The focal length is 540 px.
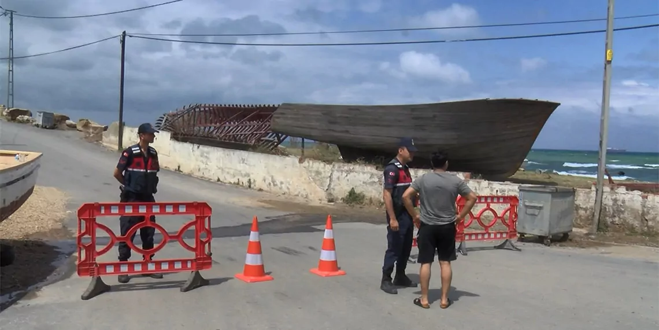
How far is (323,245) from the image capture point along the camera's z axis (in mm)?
7227

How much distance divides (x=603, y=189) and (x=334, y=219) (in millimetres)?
6125

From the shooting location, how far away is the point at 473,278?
7168 millimetres

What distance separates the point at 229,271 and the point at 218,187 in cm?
1261

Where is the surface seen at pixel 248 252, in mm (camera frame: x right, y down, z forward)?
(-1003, 1075, 6730)

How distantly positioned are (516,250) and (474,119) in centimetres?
698

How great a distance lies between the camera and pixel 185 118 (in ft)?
88.7

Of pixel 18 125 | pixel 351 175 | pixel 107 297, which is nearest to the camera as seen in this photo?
pixel 107 297

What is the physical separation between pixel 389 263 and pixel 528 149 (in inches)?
484

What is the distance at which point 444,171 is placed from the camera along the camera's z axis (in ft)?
18.7

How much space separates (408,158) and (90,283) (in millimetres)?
3735

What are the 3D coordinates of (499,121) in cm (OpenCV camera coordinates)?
(494, -127, 1580)

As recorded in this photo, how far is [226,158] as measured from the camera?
20.9 metres

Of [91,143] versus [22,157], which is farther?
[91,143]

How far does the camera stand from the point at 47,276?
6.58 m

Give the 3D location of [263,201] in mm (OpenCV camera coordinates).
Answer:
(-1996, 1099, 16578)

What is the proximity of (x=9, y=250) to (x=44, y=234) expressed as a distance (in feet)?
9.67

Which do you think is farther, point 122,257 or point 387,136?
point 387,136

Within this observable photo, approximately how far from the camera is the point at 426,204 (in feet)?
18.4

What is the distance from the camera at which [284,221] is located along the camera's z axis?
12.8 meters

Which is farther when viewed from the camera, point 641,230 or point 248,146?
point 248,146

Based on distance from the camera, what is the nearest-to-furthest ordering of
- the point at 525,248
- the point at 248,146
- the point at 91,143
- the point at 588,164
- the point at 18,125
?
the point at 525,248
the point at 248,146
the point at 91,143
the point at 18,125
the point at 588,164

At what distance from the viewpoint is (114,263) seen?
577 cm
